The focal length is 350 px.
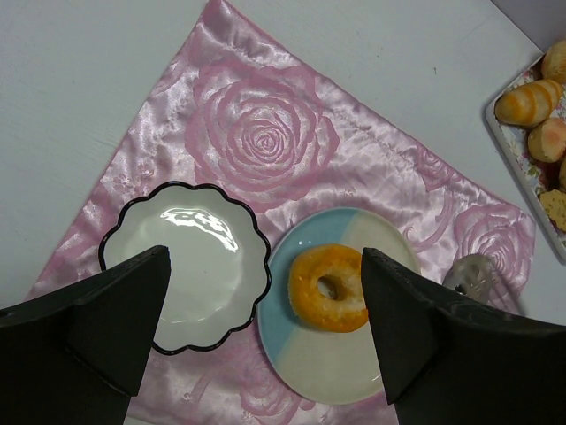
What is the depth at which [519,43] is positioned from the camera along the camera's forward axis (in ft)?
1.76

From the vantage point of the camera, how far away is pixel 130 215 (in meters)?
0.28

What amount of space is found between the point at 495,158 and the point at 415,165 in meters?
0.17

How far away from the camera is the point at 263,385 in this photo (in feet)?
1.12

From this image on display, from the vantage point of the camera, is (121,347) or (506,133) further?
(506,133)

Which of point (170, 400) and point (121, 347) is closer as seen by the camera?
point (121, 347)

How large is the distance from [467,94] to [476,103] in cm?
2.0

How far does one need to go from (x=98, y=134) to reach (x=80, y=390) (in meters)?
0.27

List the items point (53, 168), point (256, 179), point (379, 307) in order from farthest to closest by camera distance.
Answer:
point (256, 179), point (53, 168), point (379, 307)

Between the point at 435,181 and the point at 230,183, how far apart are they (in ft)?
0.86

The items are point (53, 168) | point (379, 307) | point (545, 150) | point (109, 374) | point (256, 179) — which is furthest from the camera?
point (545, 150)

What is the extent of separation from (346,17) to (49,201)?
0.38 meters

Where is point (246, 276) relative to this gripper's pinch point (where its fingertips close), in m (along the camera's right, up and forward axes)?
(-0.023, -0.040, 0.178)

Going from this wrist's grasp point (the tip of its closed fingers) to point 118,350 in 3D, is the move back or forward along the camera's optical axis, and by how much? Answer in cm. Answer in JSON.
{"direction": "back", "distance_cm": 4.8}

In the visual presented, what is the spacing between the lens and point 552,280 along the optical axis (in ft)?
1.72

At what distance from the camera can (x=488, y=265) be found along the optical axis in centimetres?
46.9

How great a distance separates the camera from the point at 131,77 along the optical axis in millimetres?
319

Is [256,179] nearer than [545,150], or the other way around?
[256,179]

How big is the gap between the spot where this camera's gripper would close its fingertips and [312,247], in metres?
0.20

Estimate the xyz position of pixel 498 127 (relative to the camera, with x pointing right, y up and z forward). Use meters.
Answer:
(0.314, 0.124, 0.486)

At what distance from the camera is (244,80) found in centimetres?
35.5

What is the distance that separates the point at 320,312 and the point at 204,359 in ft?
0.38

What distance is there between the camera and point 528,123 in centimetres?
49.5

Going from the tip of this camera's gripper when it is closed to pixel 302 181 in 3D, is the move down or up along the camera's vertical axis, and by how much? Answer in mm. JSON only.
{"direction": "up", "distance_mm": 54}

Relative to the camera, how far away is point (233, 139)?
1.137 ft

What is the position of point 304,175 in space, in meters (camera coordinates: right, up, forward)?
(0.030, 0.043, 0.373)

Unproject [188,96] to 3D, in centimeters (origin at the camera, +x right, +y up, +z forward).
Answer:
(-8.4, 11.5, 33.4)
